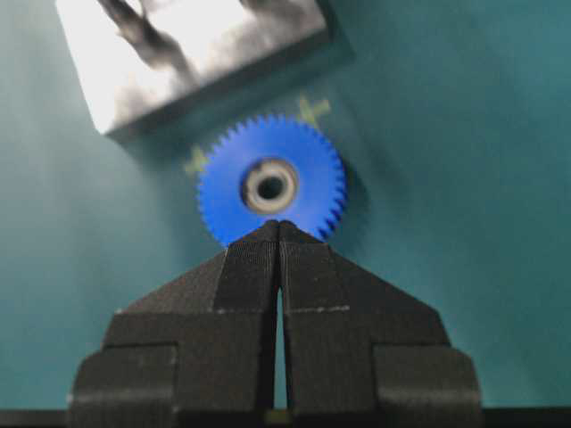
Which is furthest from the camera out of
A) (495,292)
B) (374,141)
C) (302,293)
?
(374,141)

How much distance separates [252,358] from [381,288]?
0.089ft

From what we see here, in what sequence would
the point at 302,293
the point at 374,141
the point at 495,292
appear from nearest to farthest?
the point at 302,293 < the point at 495,292 < the point at 374,141

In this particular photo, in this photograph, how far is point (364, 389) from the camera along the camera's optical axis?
3.07 inches

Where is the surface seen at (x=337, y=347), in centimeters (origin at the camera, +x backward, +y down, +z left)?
(-8.2, 1.8, -0.8)

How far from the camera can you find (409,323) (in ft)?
0.283

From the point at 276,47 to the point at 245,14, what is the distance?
2.8 cm

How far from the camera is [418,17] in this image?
34.0 centimetres

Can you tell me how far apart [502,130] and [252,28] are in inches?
6.00

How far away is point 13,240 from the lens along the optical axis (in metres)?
0.365

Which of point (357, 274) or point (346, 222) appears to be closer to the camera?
point (357, 274)

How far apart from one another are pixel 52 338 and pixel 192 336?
0.967ft

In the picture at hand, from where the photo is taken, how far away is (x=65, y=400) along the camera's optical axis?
0.334 metres

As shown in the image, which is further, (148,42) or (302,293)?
(148,42)

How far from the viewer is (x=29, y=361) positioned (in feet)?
1.133

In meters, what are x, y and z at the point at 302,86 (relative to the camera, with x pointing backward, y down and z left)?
(-0.347, -0.082, -0.012)

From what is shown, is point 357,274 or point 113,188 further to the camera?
point 113,188

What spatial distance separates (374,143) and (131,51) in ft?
0.509

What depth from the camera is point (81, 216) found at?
0.359m

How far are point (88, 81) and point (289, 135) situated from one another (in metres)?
0.130

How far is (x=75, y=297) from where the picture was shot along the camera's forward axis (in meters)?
0.348

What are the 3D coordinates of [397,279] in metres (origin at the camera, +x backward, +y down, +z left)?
(-0.310, 0.030, -0.062)

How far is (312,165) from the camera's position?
1.032 feet
